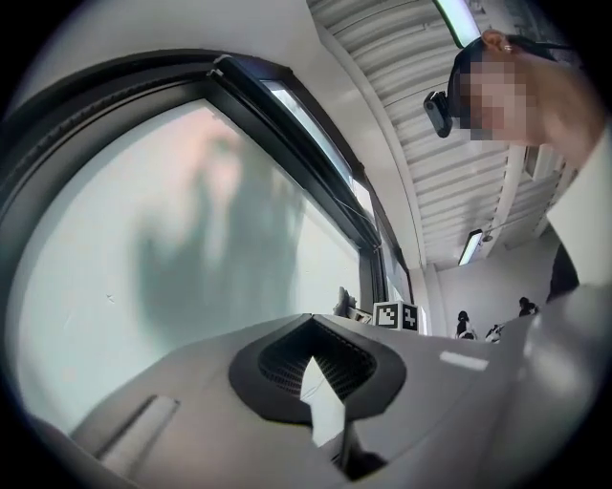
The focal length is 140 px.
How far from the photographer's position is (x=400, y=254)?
2.294m

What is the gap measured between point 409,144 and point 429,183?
60.9 cm

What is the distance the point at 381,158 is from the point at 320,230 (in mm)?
1136

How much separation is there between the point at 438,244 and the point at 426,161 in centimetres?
186.4

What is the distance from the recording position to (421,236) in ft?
6.269

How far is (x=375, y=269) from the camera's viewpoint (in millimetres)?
593

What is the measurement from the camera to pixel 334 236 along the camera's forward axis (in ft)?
1.724

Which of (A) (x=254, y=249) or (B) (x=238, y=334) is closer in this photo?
(B) (x=238, y=334)

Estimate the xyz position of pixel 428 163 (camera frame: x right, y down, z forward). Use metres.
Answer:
(1.348, -0.877, 1.210)

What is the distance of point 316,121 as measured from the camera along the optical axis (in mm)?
894

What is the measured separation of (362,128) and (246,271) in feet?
4.246

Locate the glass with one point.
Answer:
(172, 258)

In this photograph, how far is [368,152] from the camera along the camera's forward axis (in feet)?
3.539

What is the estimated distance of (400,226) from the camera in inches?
70.56

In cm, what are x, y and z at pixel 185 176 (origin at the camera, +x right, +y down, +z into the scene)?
(-20.1, -10.8, 18.1)

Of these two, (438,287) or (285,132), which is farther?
(438,287)

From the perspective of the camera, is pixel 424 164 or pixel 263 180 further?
pixel 424 164

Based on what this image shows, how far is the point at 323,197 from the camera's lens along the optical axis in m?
0.439
